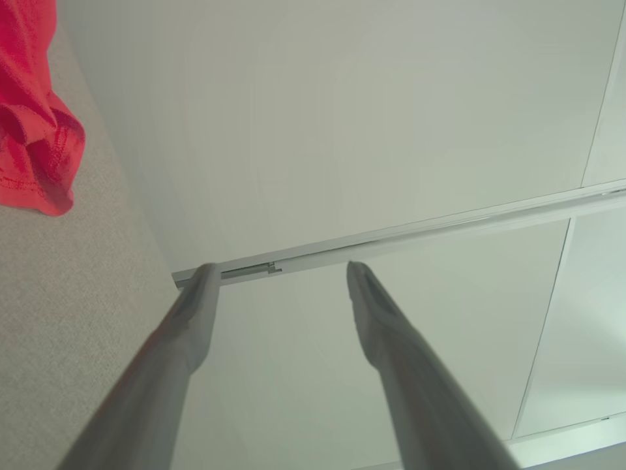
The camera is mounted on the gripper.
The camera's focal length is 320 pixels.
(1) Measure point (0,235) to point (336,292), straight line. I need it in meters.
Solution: 0.718
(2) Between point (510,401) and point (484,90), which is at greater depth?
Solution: point (510,401)
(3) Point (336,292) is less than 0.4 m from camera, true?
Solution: no
